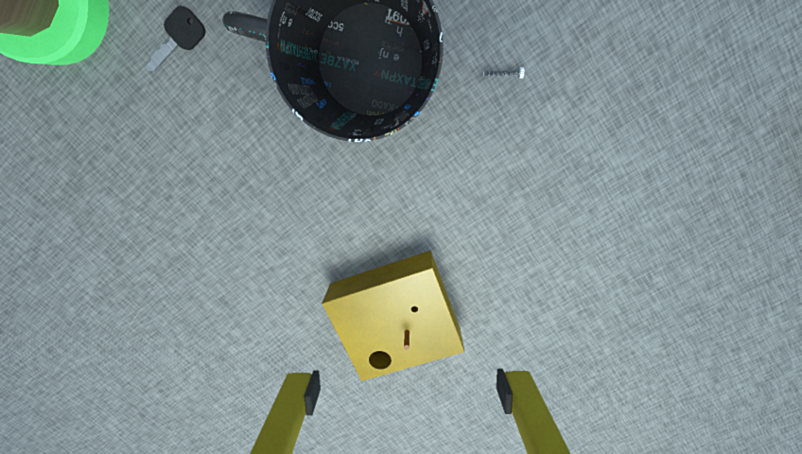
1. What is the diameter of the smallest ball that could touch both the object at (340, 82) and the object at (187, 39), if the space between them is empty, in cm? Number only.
4.7
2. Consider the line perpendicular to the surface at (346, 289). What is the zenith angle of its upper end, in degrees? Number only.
90
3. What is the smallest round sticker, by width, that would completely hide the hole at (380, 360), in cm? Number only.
1.8
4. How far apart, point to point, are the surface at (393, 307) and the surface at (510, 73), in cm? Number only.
18.4
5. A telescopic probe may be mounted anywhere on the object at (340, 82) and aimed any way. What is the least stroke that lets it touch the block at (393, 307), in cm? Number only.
10.6
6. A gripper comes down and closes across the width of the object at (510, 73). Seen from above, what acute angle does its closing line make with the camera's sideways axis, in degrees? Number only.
84
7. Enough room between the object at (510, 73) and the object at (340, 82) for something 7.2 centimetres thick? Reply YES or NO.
NO
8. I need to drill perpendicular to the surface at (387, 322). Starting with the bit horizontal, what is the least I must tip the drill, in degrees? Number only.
90
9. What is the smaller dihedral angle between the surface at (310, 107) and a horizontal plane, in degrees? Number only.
84
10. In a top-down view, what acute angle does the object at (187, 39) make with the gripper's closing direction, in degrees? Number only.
38
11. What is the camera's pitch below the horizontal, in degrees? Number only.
70
